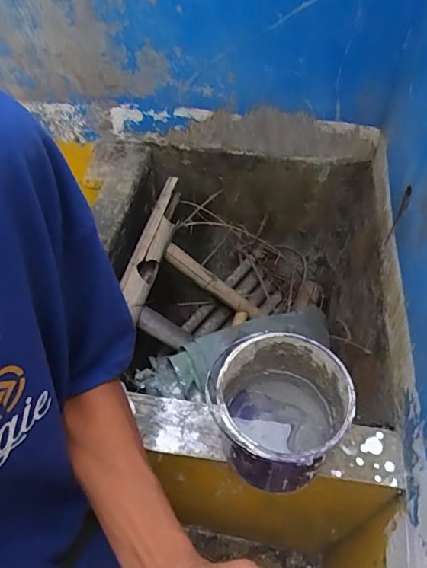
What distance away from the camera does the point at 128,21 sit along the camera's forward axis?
1.07 metres

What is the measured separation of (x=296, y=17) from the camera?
1013mm

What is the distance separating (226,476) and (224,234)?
811 mm

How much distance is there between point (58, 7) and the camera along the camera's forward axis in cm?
106.7

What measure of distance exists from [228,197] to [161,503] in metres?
1.15

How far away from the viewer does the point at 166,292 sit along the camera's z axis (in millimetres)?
1864

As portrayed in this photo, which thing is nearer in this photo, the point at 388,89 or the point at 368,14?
the point at 368,14

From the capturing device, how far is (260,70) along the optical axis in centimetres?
112.5

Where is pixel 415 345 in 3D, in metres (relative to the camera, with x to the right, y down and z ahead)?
(0.348, 0.106, 0.781)

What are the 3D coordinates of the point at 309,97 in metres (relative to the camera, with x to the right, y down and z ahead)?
(0.248, -0.480, 1.164)

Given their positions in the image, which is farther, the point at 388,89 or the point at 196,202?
the point at 196,202

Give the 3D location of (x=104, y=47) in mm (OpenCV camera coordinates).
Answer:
(-271, -590, 1126)

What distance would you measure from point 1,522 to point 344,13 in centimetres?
113.9

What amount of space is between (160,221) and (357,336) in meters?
0.63

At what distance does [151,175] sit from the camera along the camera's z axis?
1.38m

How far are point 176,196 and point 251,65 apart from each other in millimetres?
400

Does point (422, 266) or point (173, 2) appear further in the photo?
point (173, 2)

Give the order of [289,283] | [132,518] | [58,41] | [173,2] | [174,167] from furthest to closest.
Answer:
[289,283] → [174,167] → [58,41] → [173,2] → [132,518]

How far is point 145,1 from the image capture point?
40.55 inches

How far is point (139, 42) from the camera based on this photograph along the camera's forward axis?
1.10m

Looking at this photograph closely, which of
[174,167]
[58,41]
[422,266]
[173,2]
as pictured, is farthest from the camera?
[174,167]

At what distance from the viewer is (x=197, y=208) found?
145.8 centimetres

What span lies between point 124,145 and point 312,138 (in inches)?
21.23
